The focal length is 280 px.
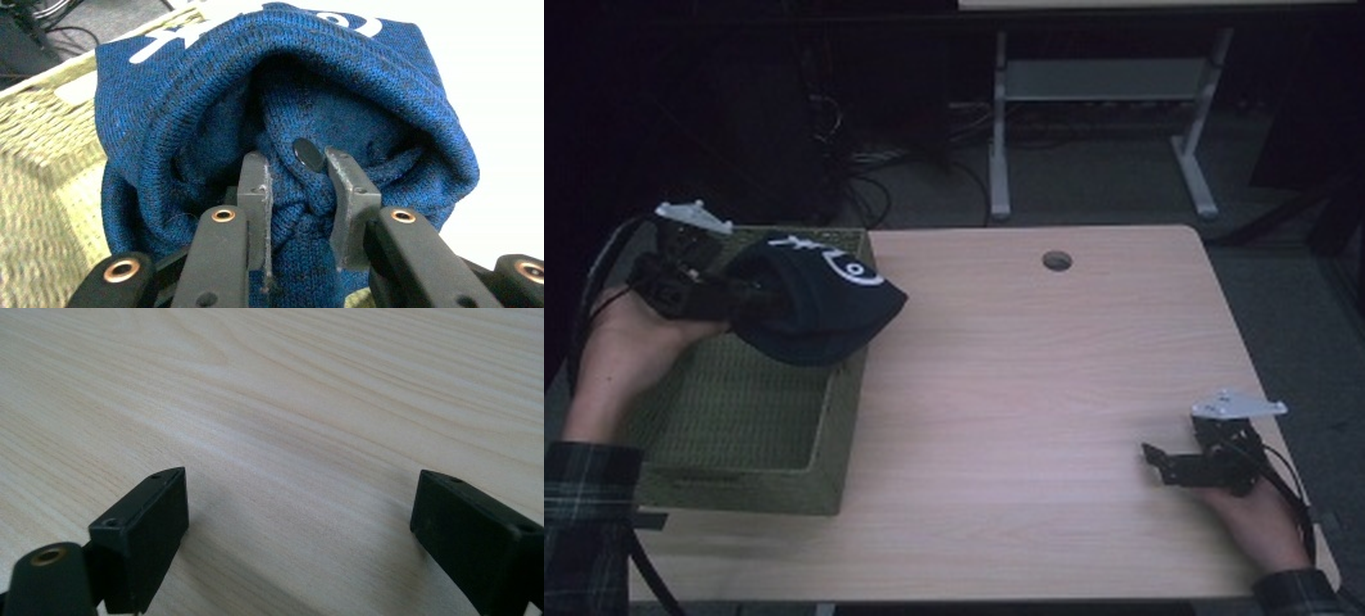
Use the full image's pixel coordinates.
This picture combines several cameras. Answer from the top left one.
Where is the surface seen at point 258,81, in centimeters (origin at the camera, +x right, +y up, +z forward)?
(-0.5, 2.6, 9.8)

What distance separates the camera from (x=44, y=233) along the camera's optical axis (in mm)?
272

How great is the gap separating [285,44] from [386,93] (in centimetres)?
3.4

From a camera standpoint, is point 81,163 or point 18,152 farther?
point 81,163

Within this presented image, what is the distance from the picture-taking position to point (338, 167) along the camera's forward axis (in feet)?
0.300

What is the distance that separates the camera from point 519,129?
1.187 feet

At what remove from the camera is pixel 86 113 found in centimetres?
31.5

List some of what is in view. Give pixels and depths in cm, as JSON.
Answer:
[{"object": "blue knit hat", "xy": [283, 104], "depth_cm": 9.9}]

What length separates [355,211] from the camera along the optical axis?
79 millimetres

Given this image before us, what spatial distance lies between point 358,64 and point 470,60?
429 mm

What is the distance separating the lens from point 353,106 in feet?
0.340

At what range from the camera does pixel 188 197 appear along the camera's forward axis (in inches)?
4.07

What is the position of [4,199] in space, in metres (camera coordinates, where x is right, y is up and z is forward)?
(-0.243, -0.041, 0.251)

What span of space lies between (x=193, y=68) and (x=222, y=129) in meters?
0.028

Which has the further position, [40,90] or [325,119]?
[40,90]

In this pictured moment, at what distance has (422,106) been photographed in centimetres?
8.6

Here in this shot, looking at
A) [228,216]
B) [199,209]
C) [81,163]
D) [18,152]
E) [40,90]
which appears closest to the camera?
[228,216]

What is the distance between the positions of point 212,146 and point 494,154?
15.34 inches
